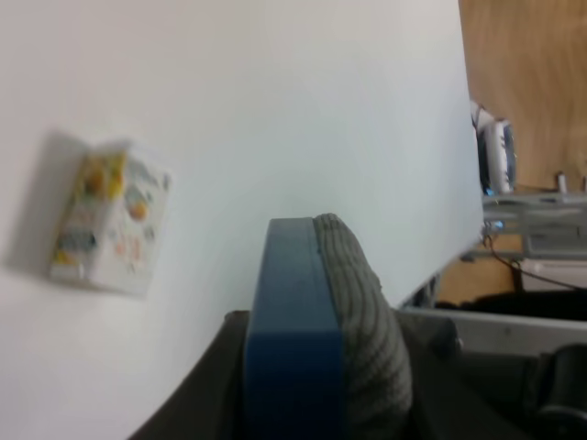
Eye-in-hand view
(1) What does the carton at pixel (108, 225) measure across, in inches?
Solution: 2.1 in
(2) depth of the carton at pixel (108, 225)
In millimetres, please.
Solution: 296 mm
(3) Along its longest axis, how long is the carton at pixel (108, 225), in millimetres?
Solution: 82 mm
